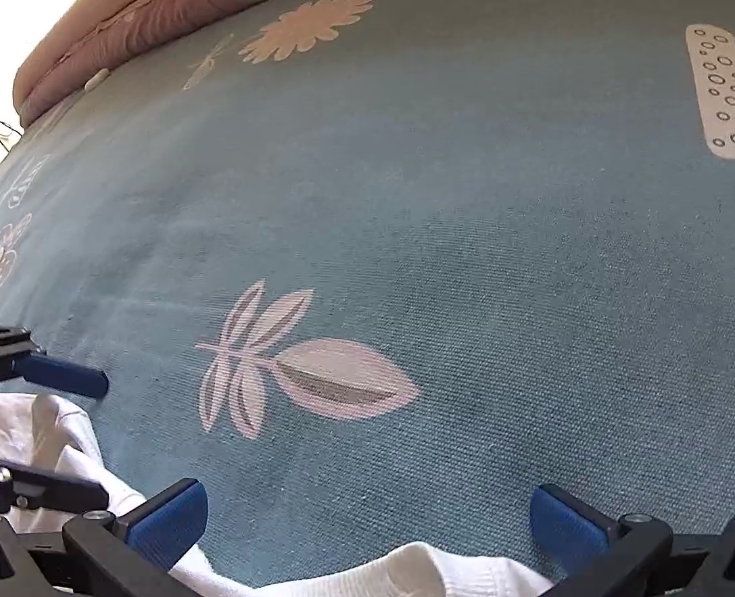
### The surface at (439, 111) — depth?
~11.0 inches

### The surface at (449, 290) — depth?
~8.0 inches

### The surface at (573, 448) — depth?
~5.8 inches

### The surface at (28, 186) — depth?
~25.1 inches

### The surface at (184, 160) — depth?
~15.3 inches

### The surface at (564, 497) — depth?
~4.4 inches

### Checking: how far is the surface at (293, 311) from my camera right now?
~9.2 inches

